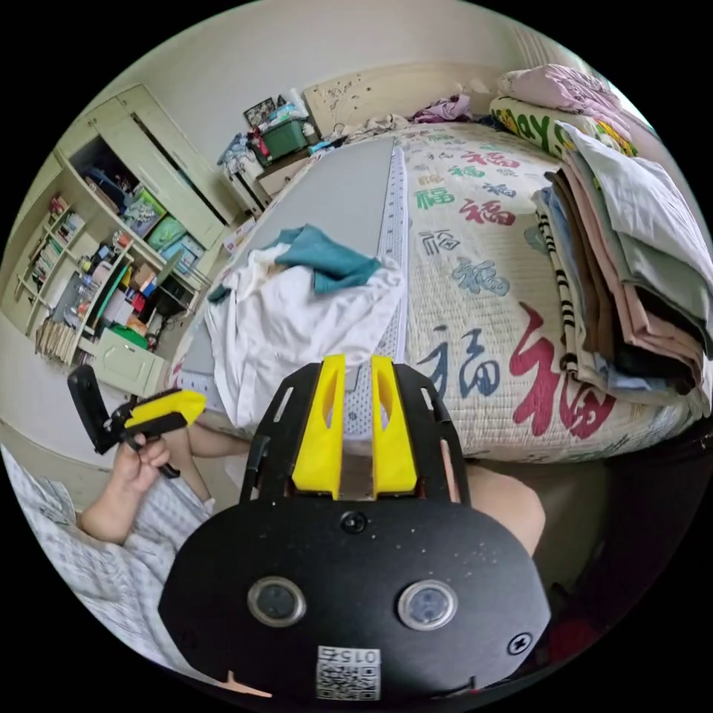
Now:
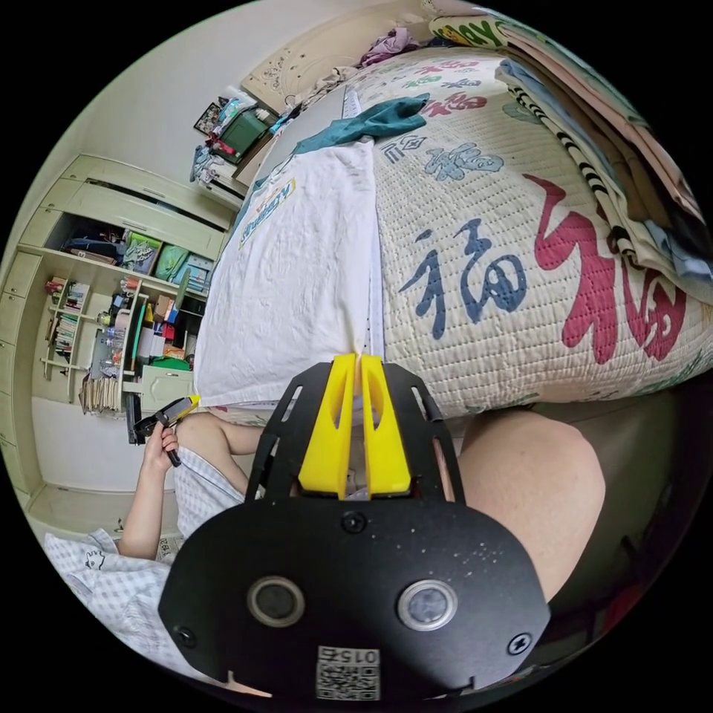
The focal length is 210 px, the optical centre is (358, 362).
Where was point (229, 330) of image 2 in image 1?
[238, 340]
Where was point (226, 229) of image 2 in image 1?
[229, 224]
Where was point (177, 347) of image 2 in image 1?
[141, 322]
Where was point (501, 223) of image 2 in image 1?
[494, 336]
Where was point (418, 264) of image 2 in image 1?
[433, 349]
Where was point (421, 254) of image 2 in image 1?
[436, 341]
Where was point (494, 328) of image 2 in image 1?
[473, 404]
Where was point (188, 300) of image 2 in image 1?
[169, 279]
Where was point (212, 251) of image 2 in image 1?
[207, 239]
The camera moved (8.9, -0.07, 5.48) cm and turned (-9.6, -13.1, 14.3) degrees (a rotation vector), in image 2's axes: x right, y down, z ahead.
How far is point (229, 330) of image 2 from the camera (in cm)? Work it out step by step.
Same point in image 1: (238, 340)
Lens distortion: too large to triangulate
Depth by eye: about 35.9 cm
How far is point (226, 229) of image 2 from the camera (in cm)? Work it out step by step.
Same point in image 1: (229, 224)
Lens distortion: too large to triangulate
Depth by eye: about 209.1 cm
